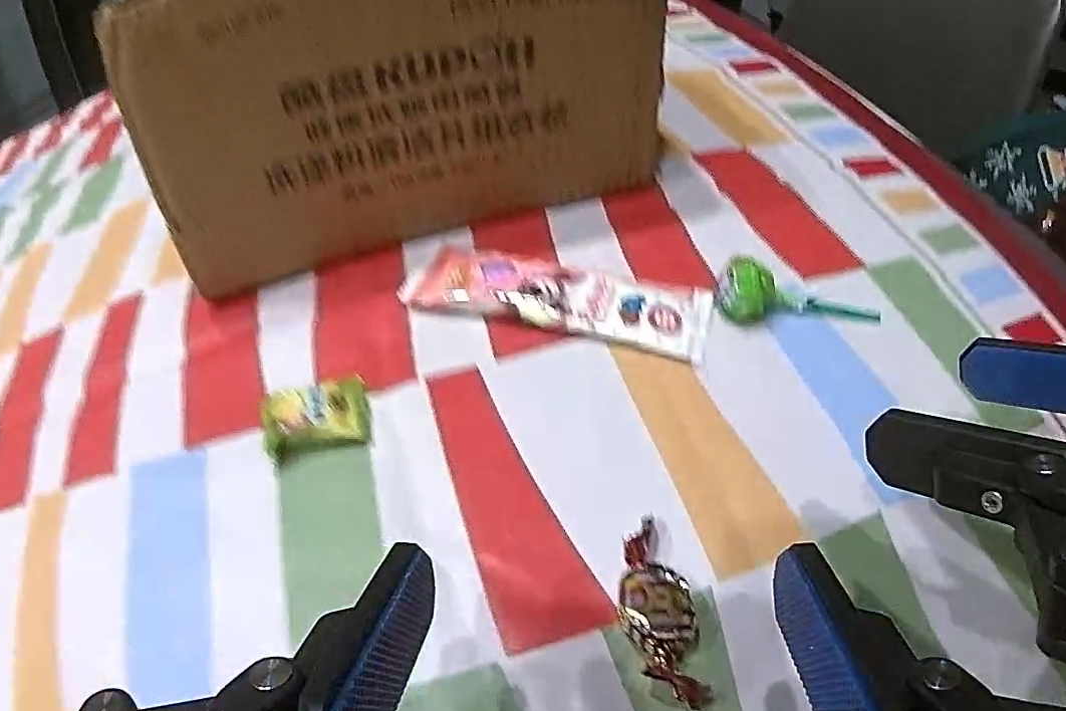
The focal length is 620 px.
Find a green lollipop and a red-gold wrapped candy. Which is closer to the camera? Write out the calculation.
Green lollipop: pixel (749, 291), depth ≈ 24.0 cm
Red-gold wrapped candy: pixel (658, 610), depth ≈ 16.7 cm
Compare the depths: 16.7 < 24.0
Answer: red-gold wrapped candy
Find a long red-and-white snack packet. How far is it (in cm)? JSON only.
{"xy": [561, 307], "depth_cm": 24.4}
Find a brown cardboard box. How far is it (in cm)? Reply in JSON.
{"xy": [401, 81], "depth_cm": 21.1}
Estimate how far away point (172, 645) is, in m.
0.16
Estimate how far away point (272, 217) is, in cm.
23.2
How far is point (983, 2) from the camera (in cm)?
52.7
